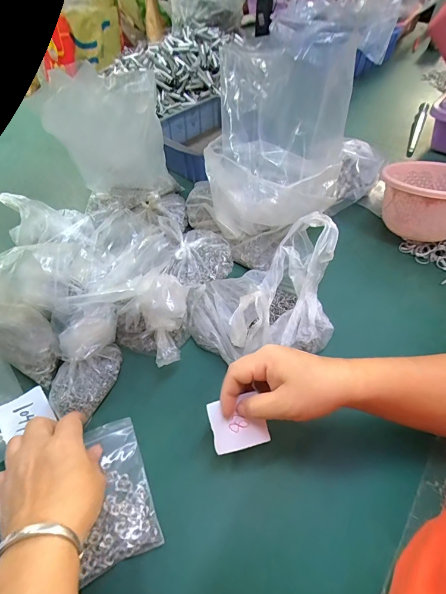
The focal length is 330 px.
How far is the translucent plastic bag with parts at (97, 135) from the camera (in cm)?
47.3
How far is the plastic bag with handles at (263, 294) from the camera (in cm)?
41.8
